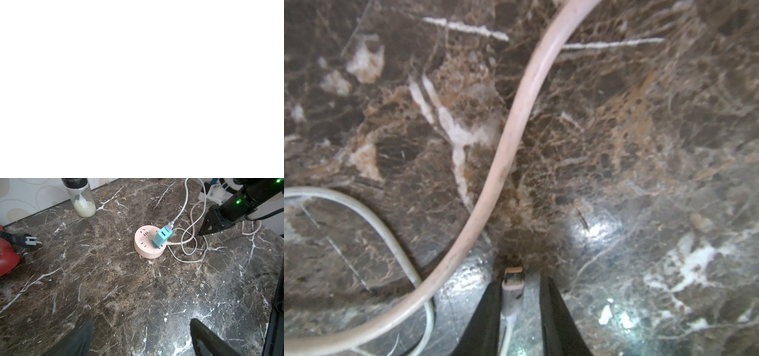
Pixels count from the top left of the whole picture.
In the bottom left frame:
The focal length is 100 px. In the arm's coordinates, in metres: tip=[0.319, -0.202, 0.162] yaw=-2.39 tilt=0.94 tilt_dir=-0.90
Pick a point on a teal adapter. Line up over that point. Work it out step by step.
Teal adapter: at (160, 237)
Going straight down, the gripper lands at: (133, 321)
Gap right in the image ~ 0.058 m
Gap up in the image ~ 0.173 m
Image right, in the arm's axes = (cos(yaw), sin(yaw)) = (cos(-2.39), sin(-2.39)) = (-0.731, -0.683)
Image up, in the arm's axes = (-sin(yaw), cos(yaw)) = (0.683, -0.731)
Move = gap right * image right + gap up * image up = 0.058 * (-0.731, -0.683) + 0.173 * (0.683, -0.731) = (0.076, -0.166) m
New position = tip + move = (0.319, -0.202) + (0.076, -0.166) = (0.395, -0.368) m
Distance to move = sqrt(0.076**2 + (-0.166)**2) = 0.183 m
Lined up to begin with (within 0.02 m)? 0.183 >= 0.02, so no
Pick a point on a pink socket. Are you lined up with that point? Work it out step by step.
Pink socket: at (143, 247)
Going straight down, the gripper lands at: (133, 321)
Gap right in the image ~ 0.020 m
Gap up in the image ~ 0.177 m
Image right, in the arm's axes = (cos(yaw), sin(yaw)) = (cos(-2.39), sin(-2.39)) = (-0.731, -0.683)
Image up, in the arm's axes = (-sin(yaw), cos(yaw)) = (0.683, -0.731)
Move = gap right * image right + gap up * image up = 0.020 * (-0.731, -0.683) + 0.177 * (0.683, -0.731) = (0.106, -0.143) m
New position = tip + move = (0.319, -0.202) + (0.106, -0.143) = (0.425, -0.345) m
Distance to move = sqrt(0.106**2 + (-0.143)**2) = 0.178 m
Lined up (within 0.02 m)? 0.178 >= 0.02, so no
